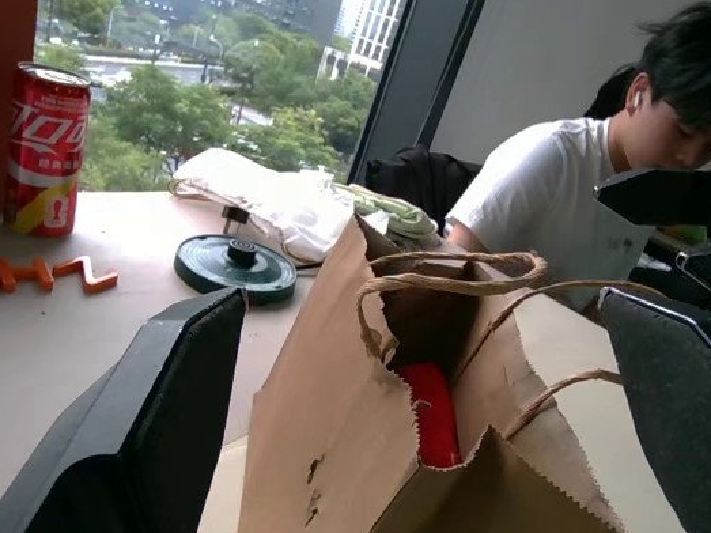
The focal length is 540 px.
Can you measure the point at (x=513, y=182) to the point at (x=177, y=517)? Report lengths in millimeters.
About 924 mm.
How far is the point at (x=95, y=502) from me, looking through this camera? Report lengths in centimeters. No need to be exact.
About 6 cm from the camera.
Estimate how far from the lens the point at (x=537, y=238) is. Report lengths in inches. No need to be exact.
It's 38 in away.
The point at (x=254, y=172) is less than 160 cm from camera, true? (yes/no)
yes
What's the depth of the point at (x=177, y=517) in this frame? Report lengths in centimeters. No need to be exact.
7 cm, roughly.
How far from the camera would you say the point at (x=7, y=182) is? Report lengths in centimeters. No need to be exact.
That's 45 cm.
